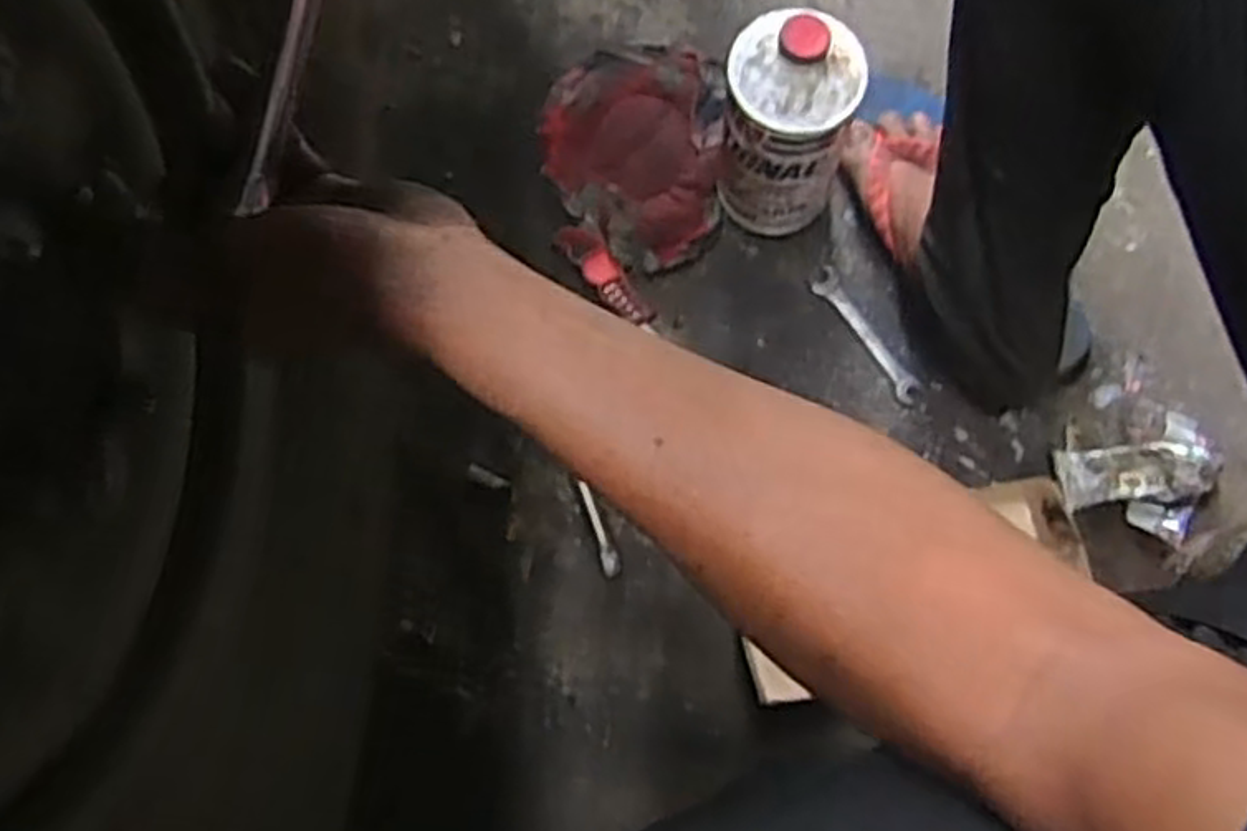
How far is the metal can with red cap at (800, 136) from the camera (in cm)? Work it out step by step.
Opposite edges: (797, 8), (790, 236)
Real size across the view ~ 15.6 cm
Size in pixels = sqrt((797 - 790)**2 + (236 - 8)**2) = 228 px
Focal length ~ 1090 px
Depth = focal length * real size / size in pixels = 1090 * 15.6 / 228 = 74.6 cm
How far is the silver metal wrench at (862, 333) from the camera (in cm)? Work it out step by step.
Opposite edges: (817, 274), (918, 403)
Real size across the view ~ 12.3 cm
Size in pixels = sqrt((918 - 817)**2 + (403 - 274)**2) = 164 px
Depth = focal length * real size / size in pixels = 1090 * 12.3 / 164 = 81.8 cm
